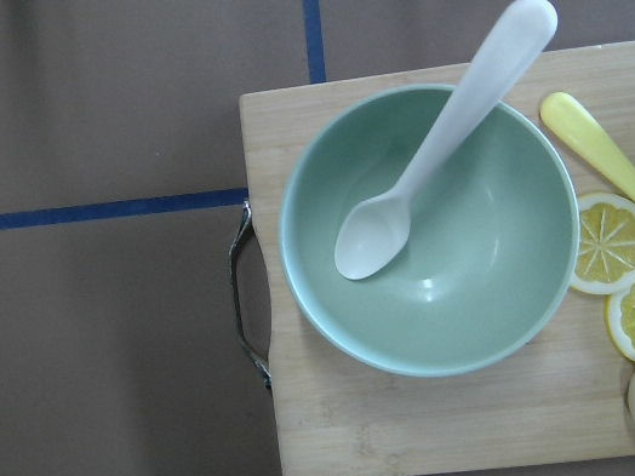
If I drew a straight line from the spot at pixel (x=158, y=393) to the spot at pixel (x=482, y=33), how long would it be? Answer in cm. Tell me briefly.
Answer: It's about 30.1 cm.
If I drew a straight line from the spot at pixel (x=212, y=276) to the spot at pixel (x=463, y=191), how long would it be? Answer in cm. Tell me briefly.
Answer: It's about 16.0 cm.
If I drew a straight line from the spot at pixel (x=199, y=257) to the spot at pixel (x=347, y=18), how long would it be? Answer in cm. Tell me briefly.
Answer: It's about 17.4 cm.
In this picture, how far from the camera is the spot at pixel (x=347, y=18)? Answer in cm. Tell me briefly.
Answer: Its depth is about 34.4 cm.
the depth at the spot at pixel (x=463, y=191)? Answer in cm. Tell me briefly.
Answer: Roughly 30.7 cm from the viewpoint.
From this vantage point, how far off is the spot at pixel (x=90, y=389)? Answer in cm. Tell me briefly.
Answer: Around 35.6 cm.
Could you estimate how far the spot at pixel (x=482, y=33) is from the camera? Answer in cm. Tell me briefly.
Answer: It's 34.3 cm away.
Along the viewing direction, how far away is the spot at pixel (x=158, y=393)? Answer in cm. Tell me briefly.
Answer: Close to 35.5 cm.
